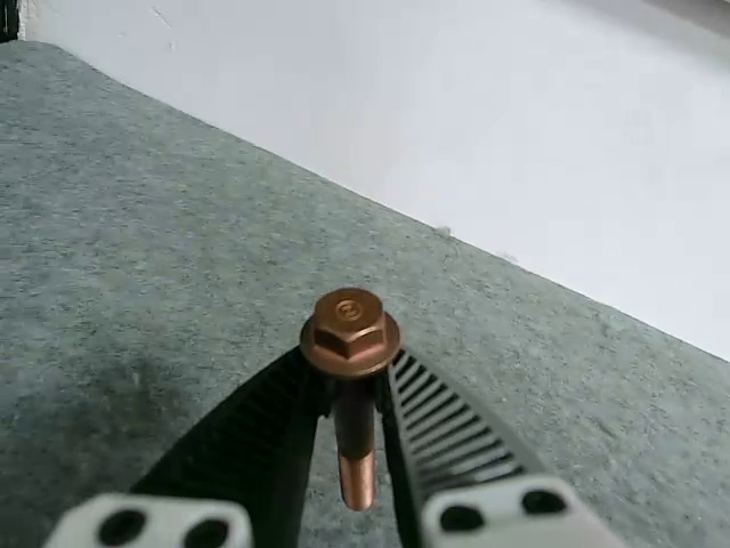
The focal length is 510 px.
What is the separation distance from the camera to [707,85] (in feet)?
1.19

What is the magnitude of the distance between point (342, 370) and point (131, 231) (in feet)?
0.87

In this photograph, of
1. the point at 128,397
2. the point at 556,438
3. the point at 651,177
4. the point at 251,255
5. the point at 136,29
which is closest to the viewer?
the point at 128,397

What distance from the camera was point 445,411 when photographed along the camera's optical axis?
0.312 feet

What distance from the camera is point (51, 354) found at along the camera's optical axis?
0.780 ft

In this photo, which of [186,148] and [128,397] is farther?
[186,148]

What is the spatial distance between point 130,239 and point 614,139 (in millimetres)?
354

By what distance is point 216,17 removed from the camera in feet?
1.45

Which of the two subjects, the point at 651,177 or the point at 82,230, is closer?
the point at 82,230

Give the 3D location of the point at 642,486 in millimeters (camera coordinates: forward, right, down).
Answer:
(296, 160, 122)

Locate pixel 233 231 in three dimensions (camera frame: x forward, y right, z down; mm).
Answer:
(361, -92, -30)

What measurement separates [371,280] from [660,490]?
0.715ft

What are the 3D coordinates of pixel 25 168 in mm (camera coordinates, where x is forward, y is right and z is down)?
(342, -224, -70)

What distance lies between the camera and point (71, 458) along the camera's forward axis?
0.668 ft

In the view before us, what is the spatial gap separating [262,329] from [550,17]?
0.30m

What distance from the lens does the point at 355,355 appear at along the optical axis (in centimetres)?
10.9

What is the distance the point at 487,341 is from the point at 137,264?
23.1 centimetres

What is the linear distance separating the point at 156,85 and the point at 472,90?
293 mm

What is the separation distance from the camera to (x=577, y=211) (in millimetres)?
429

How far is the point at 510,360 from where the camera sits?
1.147ft

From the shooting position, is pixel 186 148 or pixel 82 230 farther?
pixel 186 148

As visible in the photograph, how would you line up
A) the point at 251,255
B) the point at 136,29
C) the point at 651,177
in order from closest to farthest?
the point at 251,255, the point at 651,177, the point at 136,29

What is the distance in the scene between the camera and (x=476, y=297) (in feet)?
1.31
